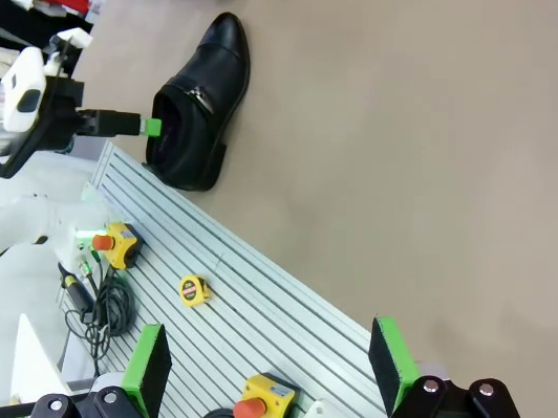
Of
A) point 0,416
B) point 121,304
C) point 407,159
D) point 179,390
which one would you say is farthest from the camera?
point 121,304

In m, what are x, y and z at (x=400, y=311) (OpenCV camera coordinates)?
(0.128, 0.107, 0.377)

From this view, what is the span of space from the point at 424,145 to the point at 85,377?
4.635 ft

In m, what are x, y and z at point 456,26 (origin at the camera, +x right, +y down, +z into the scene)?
(0.202, -0.207, 0.365)

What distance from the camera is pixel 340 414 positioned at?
52.7 centimetres

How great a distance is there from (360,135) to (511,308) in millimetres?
248

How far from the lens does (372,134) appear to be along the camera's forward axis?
1.358 ft

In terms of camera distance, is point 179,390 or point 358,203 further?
point 179,390

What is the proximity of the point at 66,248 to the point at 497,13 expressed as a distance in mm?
939

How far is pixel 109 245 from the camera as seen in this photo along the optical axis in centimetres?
77.4

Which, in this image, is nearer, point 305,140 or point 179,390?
point 305,140

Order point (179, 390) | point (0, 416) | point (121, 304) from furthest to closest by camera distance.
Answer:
1. point (121, 304)
2. point (179, 390)
3. point (0, 416)

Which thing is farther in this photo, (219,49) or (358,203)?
(219,49)

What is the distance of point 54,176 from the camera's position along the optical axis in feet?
5.756

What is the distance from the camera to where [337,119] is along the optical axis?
1.441 feet

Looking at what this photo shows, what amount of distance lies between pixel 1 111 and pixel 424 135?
0.452 metres

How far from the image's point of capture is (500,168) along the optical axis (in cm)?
33.5

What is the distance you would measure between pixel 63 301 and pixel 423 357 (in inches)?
39.83

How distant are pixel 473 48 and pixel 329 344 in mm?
454

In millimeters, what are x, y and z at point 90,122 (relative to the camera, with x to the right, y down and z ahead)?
(-218, -103, 399)

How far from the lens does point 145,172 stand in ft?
2.786

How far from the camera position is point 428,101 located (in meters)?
0.381

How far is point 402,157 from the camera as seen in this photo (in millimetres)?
393
